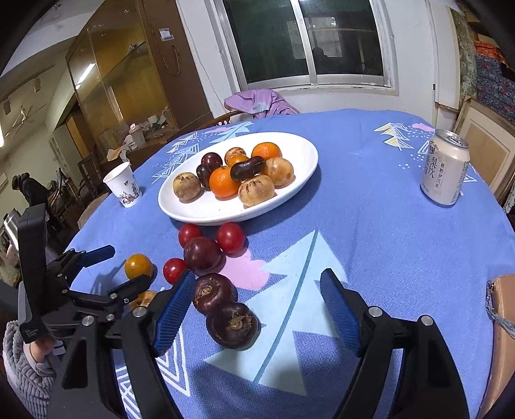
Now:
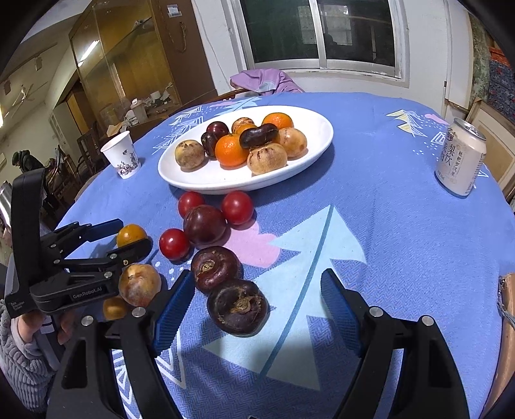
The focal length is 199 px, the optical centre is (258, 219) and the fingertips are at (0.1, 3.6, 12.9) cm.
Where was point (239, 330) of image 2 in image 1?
[233, 345]
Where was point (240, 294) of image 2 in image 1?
[233, 314]
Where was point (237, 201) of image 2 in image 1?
[230, 233]
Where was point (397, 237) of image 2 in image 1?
[378, 255]
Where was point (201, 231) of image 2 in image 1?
[199, 260]
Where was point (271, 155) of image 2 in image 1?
[258, 188]
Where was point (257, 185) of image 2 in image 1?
[247, 216]
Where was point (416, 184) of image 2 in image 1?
[401, 200]
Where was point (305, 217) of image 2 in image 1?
[291, 242]
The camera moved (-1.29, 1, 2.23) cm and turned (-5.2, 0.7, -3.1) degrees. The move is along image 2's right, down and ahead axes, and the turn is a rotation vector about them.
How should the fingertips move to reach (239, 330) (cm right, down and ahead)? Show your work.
Same point in image 1: (233, 345)
Lens distortion: too large to triangulate
Depth by eye ≈ 11.5 cm
Right of the camera ≈ -1.3 cm
Down from the camera ≈ 7.3 cm
Offset = (right, down, depth) - fingertips = (-1.3, 7.3, 11.5) - (0.1, 3.6, 12.9) = (-1.4, 3.7, -1.4) cm
Between the fingers? no
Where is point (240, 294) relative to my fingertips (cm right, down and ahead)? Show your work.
Same point in image 1: (233, 314)
Lens distortion: too large to triangulate
Depth by eye ≈ 12.2 cm
Right of the camera ≈ -1.2 cm
Down from the camera ≈ 4.8 cm
Offset = (right, down, depth) - fingertips = (-1.2, 4.8, 12.2) - (0.1, 3.6, 12.9) = (-1.3, 1.2, -0.7) cm
Between the fingers? yes
